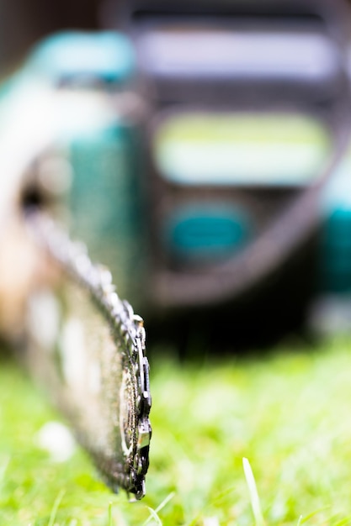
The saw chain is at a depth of 52 cm.
